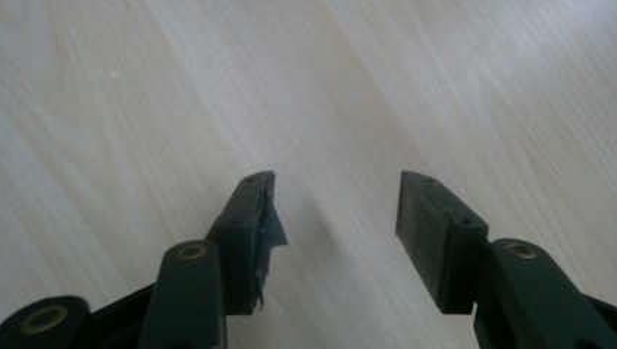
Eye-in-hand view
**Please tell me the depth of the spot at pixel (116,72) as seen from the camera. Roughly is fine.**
14 cm.

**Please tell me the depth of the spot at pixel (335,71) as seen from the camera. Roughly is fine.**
17 cm.

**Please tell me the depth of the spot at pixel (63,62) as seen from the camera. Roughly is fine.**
14 cm.

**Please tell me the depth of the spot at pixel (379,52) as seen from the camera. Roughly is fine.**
17 cm.

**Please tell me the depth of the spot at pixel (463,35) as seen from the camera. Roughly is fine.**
19 cm.

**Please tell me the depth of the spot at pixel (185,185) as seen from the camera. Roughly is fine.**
14 cm.

